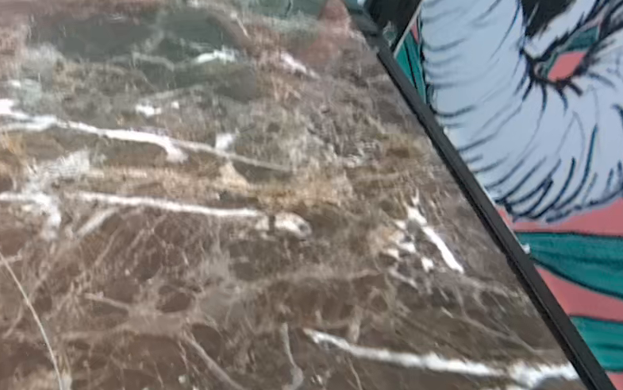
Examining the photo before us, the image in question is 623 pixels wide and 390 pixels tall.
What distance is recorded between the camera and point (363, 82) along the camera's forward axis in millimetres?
371

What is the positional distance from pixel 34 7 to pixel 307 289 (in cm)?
22.4

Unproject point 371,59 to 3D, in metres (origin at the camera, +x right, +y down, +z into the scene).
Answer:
(0.032, -0.079, 0.396)

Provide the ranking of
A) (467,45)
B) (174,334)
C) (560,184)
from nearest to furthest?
1. (174,334)
2. (560,184)
3. (467,45)

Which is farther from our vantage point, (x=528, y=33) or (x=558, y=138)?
(x=528, y=33)

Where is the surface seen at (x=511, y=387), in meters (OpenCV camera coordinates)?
(0.077, 0.074, 0.241)

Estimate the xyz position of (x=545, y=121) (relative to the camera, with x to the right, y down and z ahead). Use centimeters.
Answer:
(13.3, -3.7, 39.7)

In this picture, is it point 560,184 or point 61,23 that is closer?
point 61,23

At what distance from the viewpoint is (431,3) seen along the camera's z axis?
19.43 inches

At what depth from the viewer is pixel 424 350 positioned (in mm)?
236

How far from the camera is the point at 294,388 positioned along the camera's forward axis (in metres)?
0.198

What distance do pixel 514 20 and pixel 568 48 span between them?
0.048 metres

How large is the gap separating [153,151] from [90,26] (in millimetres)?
103

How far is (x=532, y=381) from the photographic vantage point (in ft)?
0.812

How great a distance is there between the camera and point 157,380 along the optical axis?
176 millimetres

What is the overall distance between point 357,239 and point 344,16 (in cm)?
20.5

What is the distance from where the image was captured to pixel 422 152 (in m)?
0.340

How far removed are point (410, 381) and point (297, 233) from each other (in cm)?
7.6

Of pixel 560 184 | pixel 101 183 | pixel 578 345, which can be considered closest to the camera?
pixel 101 183

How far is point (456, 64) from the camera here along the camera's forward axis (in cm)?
46.6

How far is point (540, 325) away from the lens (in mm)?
275

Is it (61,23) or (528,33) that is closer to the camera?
(61,23)

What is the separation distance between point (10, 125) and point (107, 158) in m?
0.048
